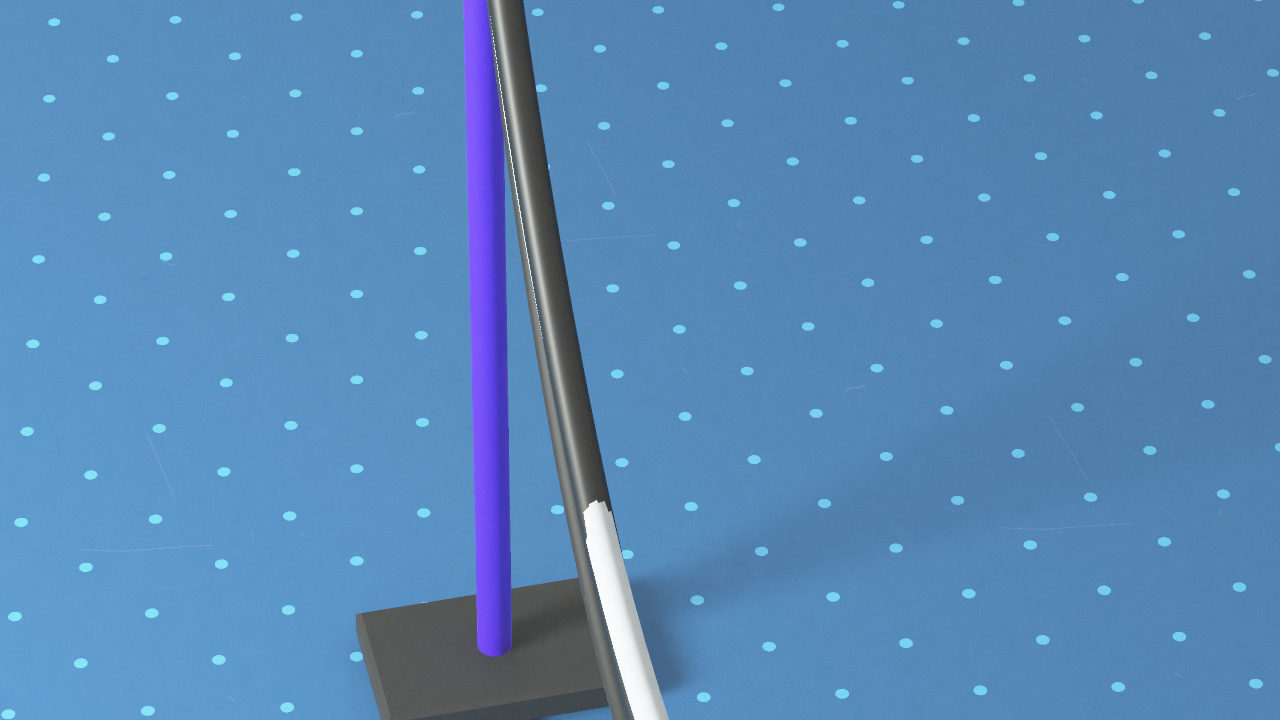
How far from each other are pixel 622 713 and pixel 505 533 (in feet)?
0.823

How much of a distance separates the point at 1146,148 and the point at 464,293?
31.2 centimetres

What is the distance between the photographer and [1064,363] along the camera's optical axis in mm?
2285

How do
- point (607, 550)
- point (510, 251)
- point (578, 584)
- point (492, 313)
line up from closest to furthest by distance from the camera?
point (607, 550), point (492, 313), point (578, 584), point (510, 251)

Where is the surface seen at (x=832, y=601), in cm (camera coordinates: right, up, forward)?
(7.7, -9.6, 217.9)

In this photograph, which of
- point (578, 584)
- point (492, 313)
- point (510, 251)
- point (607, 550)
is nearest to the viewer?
point (607, 550)

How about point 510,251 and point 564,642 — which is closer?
point 564,642

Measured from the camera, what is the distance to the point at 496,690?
83.45 inches

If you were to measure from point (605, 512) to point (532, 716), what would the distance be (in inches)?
11.39

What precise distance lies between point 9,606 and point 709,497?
0.287 meters

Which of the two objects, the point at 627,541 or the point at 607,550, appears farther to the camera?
the point at 627,541

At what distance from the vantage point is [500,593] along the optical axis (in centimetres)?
211.1

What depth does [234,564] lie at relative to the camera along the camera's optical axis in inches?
86.34

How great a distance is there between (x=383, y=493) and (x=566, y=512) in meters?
0.347

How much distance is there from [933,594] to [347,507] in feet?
0.791

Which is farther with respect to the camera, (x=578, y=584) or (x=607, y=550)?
(x=578, y=584)

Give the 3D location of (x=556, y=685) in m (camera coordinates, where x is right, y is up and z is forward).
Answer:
(-0.032, -0.126, 2.122)

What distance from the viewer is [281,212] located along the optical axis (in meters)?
2.355

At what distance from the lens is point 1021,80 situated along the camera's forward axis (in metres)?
2.425

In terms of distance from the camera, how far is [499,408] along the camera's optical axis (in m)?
2.047

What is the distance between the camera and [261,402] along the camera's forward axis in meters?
2.265

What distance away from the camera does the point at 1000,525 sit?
221.2cm

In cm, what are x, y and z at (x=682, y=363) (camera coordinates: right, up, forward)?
(1.8, -0.1, 228.4)
